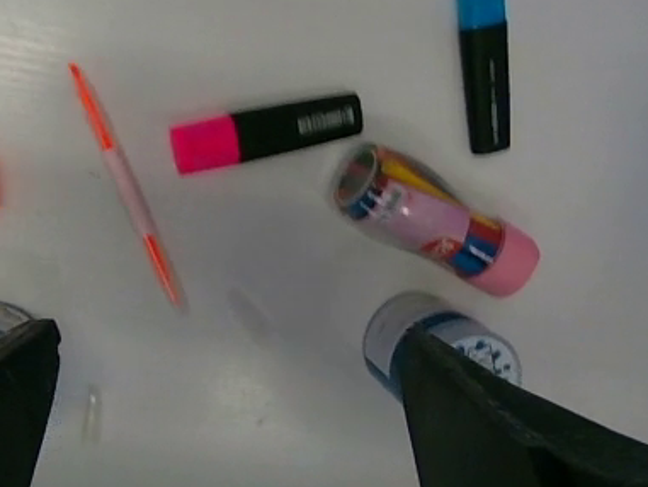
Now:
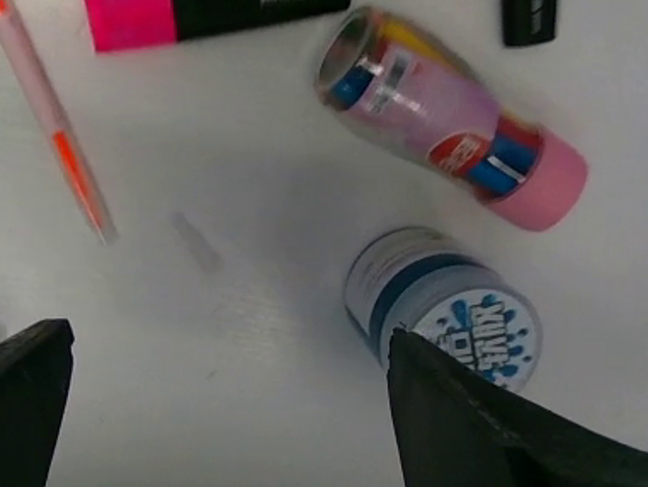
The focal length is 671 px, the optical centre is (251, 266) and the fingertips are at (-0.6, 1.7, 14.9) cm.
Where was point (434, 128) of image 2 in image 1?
[426, 228]
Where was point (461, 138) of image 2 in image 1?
[441, 241]
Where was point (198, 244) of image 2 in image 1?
[250, 313]
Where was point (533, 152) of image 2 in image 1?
[496, 242]
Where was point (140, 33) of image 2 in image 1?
[212, 158]
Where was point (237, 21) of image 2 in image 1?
[283, 146]
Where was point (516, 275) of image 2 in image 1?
[496, 325]
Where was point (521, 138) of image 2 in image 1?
[486, 234]
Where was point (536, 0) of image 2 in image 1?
[494, 121]
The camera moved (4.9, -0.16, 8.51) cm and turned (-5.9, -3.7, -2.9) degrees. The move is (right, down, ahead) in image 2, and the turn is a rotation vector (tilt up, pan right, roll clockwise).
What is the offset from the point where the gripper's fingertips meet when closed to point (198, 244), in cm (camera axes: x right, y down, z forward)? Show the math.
Match in image 1: (250, 313)
Lens distortion: small
With the camera's turn undone = (250, 313) rotated by (5.9, 3.7, 2.9) degrees = (293, 245)
Disparity in x = 293 − 198 = 95 px
Pixels from centre = 293 − 251 = 42 px
Depth = (focal length × move right − pixels from centre × move ahead) / disparity = (671 × 4.9 − 42 × 8.51) / 95 = (3287.9 − 357.42) / 95 = 2930.48 / 95 = 30.8 cm
Right of the camera = (x − centre x) × depth / focal length = (198 − 251) × 30.8 / 671 = -2.4 cm
Down from the camera = (y − centre y) × depth / focal length = (244 − 266) × 30.8 / 671 = -1.0 cm
Offset = (right, down, depth) − fingertips = (-2.4, -1.0, 30.8) − (-0.6, 1.7, 14.9) = (-1.8, -2.7, 15.9) cm
Between the fingers? no
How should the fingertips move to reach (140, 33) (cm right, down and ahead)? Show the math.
Match in image 1: (212, 158)
Lens distortion: small
With the camera's turn undone = (212, 158) rotated by (5.9, 3.7, 2.9) degrees = (262, 85)
Disparity in x = 262 − 140 = 122 px
Pixels from centre = 262 − 251 = 11 px
Depth = (focal length × move right − pixels from centre × move ahead) / disparity = (671 × 4.9 − 11 × 8.51) / 122 = (3287.9 − 93.61) / 122 = 3194.29 / 122 = 26.2 cm
Right of the camera = (x − centre x) × depth / focal length = (140 − 251) × 26.2 / 671 = -4.3 cm
Down from the camera = (y − centre y) × depth / focal length = (33 − 266) × 26.2 / 671 = -9.1 cm
Offset = (right, down, depth) − fingertips = (-4.3, -9.1, 26.2) − (-0.6, 1.7, 14.9) = (-3.7, -10.8, 11.3) cm
Between the fingers? no
